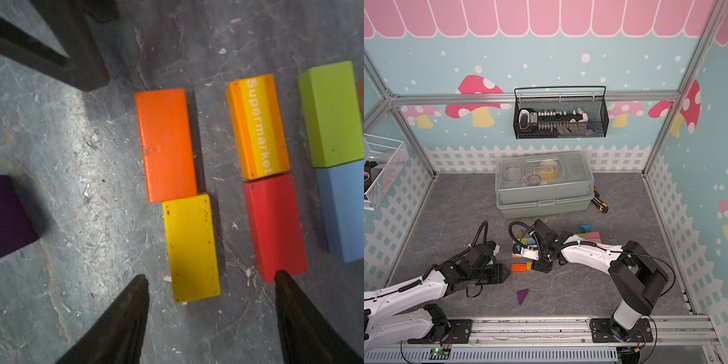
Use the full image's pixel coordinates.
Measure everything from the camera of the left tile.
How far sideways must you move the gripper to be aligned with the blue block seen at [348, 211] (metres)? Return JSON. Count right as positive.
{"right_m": 0.090}
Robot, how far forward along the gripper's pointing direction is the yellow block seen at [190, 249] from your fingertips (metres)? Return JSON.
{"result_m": 0.028}
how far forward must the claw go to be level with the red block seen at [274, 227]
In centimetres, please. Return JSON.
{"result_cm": 3.9}
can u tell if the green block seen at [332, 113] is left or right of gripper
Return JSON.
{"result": "right"}
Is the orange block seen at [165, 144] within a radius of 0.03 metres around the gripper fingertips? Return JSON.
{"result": false}
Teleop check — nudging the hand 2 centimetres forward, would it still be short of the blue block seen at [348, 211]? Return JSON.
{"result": true}
